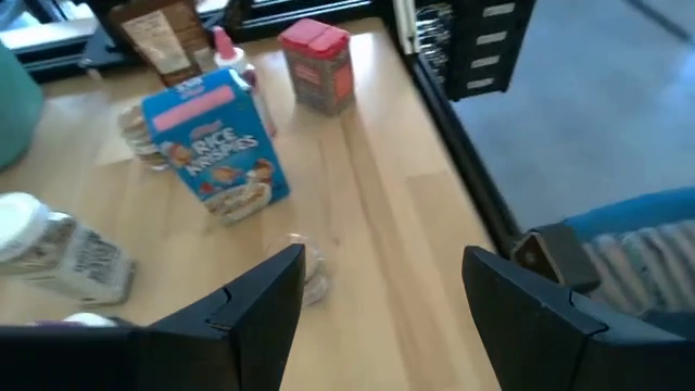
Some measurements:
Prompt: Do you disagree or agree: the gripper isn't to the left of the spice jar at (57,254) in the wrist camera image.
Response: agree

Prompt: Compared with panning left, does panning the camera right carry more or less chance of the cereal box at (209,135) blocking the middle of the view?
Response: less

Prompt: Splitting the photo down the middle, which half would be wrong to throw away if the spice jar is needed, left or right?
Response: left

